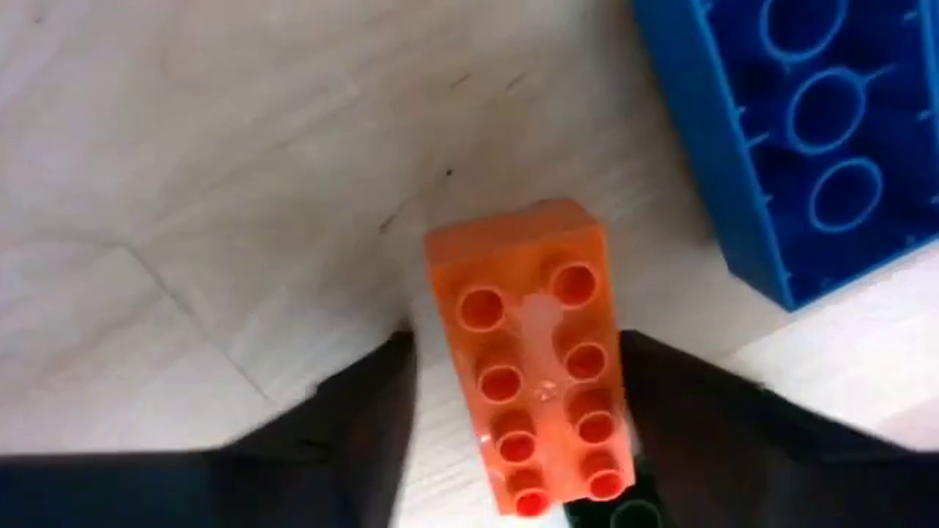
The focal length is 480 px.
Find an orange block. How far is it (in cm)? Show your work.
Pixel: (520, 273)
Opposite edges: (460, 376), (616, 341)
Span in pixels = √((616 - 460)² + (376 - 341)²) = 160 px
Physical span ≈ 2.8 cm
Depth = focal length · physical span / span in pixels = 480 · 2.8 / 160 = 8.4 cm
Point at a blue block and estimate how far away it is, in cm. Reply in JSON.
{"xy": [797, 191], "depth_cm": 7.5}
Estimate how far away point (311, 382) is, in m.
0.096
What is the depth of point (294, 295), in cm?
8.9
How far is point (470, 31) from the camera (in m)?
0.074
